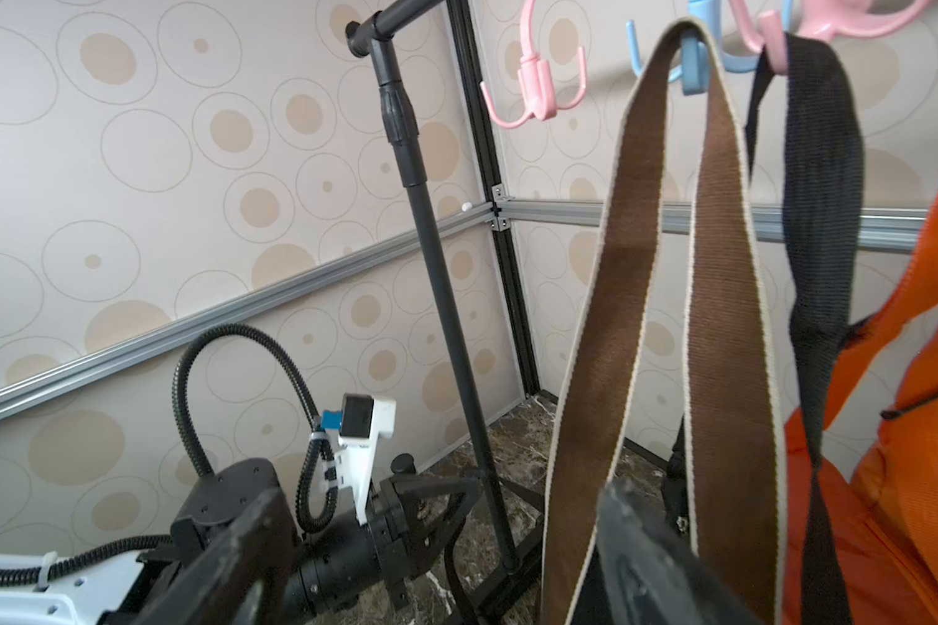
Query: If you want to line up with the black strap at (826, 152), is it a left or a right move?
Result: Right
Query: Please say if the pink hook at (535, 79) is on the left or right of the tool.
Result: Right
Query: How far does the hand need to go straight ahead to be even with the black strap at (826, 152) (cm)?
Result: 9.8 cm
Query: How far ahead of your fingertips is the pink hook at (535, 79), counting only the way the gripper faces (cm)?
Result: 22.1 cm
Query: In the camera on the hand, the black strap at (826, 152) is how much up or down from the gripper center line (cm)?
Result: Up: 5.5 cm
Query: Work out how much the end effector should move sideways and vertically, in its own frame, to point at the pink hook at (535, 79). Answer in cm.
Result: Right: 5.5 cm; up: 7.1 cm
